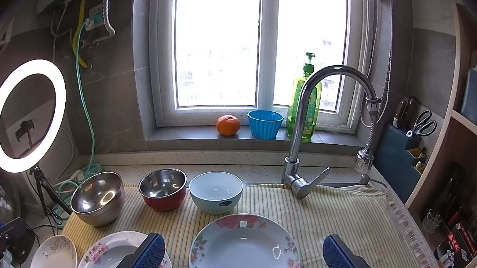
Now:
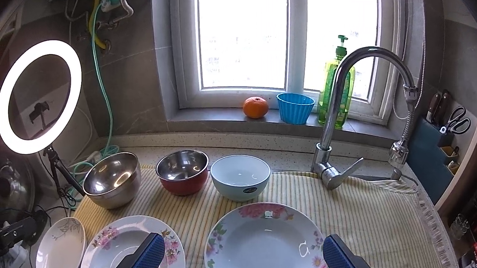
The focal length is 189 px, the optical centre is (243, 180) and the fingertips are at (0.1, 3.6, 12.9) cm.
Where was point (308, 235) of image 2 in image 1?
[280, 240]
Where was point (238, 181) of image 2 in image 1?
[214, 196]
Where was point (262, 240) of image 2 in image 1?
[239, 247]
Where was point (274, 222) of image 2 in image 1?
[249, 230]
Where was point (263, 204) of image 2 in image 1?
[238, 215]
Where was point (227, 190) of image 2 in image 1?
[205, 205]
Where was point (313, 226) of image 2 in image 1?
[285, 232]
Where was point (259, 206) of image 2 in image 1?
[235, 218]
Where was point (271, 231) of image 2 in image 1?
[246, 239]
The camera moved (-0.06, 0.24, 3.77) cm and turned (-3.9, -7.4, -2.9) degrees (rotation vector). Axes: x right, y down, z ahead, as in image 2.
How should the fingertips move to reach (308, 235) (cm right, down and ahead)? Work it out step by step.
In image 1: (280, 240)
Lens distortion: small
Without the rotation = (280, 240) rotated by (3.9, 7.4, 2.9) degrees = (302, 230)
Disparity in x = 302 - 308 = -6 px, too small to triangulate
Depth ≈ 27.9 cm
Right of the camera ≈ 10.4 cm
Down from the camera ≈ 8.7 cm
From the fingertips = (right, down, depth) - fingertips = (10.4, 8.7, 27.9) - (0.1, 3.6, 12.9) = (10.3, 5.1, 15.0) cm
Between the fingers? no
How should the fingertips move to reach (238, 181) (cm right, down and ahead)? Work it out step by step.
In image 1: (214, 196)
Lens distortion: small
Without the rotation = (214, 196) rotated by (3.9, 7.4, 2.9) degrees = (238, 182)
Disparity in y = 182 - 181 = 1 px, too small to triangulate
Depth ≈ 37.6 cm
Right of the camera = (x - centre x) × depth / focal length = (238 - 243) × 37.6 / 189 = -1.0 cm
Down from the camera = (y - centre y) × depth / focal length = (181 - 180) × 37.6 / 189 = 0.2 cm
From the fingertips = (right, down, depth) - fingertips = (-1.0, 0.2, 37.6) - (0.1, 3.6, 12.9) = (-1.1, -3.4, 24.7) cm
Between the fingers? no
